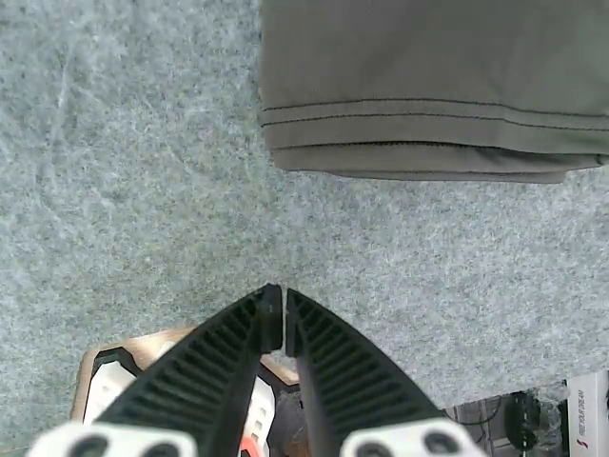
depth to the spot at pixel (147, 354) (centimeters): 24.6
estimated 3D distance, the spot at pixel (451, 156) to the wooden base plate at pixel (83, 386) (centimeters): 23.7
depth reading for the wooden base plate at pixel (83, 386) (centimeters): 24.8
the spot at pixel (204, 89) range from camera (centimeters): 20.5
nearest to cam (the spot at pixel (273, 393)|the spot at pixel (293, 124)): spot at pixel (293, 124)
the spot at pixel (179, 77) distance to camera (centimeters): 20.3
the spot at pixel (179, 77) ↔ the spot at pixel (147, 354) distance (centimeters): 15.2
